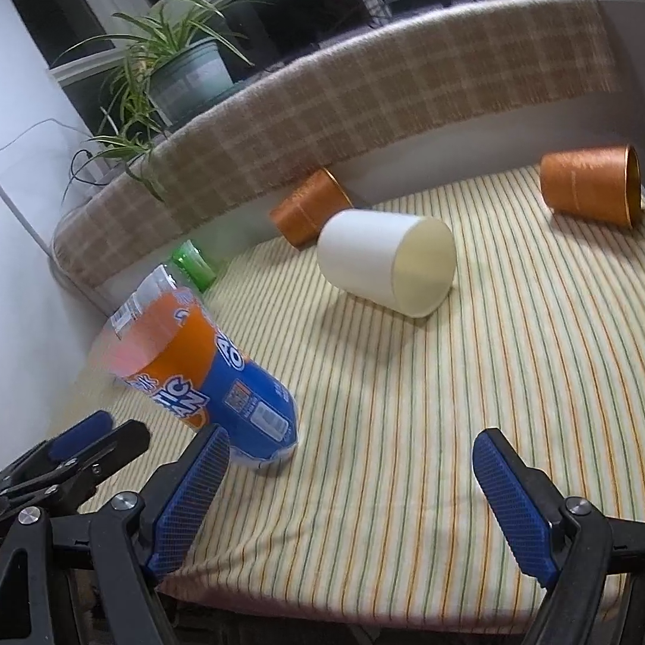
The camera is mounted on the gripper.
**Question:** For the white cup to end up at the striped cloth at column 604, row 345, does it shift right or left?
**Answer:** Right.

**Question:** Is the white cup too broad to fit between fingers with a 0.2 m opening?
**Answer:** No.

